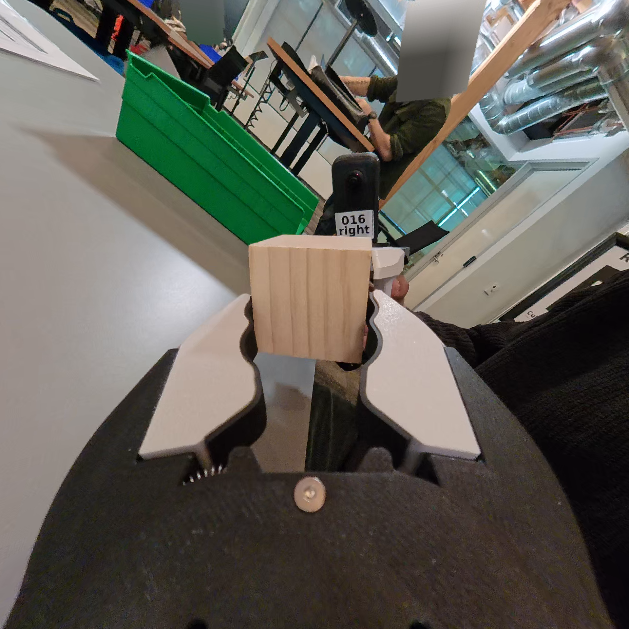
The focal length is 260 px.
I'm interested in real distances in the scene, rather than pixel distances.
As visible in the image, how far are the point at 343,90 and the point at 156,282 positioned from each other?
1737mm

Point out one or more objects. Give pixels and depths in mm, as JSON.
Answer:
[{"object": "desk", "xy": [316, 85], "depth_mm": 1451}, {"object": "pale wooden cube", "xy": [308, 299], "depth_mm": 110}, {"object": "green bin", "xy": [204, 163], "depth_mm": 366}, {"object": "grey worktop", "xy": [85, 289], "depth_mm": 191}, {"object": "small white label", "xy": [354, 224], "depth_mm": 274}]

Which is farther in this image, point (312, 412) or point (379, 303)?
point (312, 412)

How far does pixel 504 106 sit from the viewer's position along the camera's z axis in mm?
3147

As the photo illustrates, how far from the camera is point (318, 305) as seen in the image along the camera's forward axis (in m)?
0.110

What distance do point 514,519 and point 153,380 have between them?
0.093 meters

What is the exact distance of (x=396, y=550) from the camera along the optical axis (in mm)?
43

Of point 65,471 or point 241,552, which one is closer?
point 241,552

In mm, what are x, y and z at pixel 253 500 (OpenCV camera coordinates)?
(-11, 34, 49)

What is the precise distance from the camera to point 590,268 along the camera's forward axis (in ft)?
2.101

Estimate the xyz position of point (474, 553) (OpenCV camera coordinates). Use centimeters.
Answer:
(2.6, 3.8, 4.2)

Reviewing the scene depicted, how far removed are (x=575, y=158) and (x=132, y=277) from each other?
12.922 ft

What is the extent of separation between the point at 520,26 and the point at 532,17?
0.079 meters

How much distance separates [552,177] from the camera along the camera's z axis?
2929 mm

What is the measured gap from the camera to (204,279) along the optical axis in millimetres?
291

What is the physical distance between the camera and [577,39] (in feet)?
5.917

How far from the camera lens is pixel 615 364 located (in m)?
0.227
